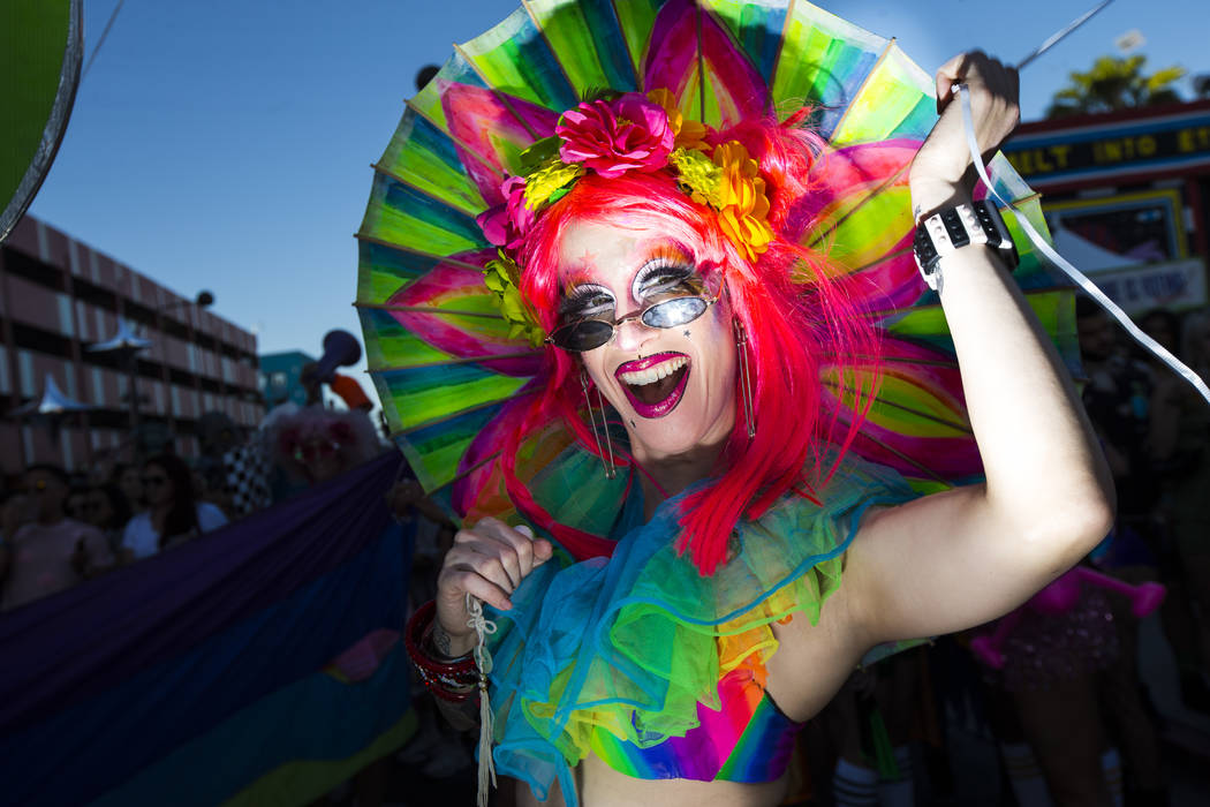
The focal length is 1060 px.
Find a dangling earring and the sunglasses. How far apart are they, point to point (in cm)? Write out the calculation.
Dangling earring: at (745, 376), depth ≈ 87.8 cm
Sunglasses: at (647, 316), depth ≈ 83.5 cm
Difference in the image plane ≈ 9.5 cm
Depth difference = 87.8 - 83.5 = 4.3 cm
Total distance = √(difference in the image plane² + depth difference²) = √(9.5² + 4.3²) = 10.4 cm
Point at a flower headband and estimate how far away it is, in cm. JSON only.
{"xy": [618, 155], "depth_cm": 82.0}
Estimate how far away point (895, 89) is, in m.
0.781
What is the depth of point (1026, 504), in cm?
59.3
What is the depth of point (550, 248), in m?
0.883
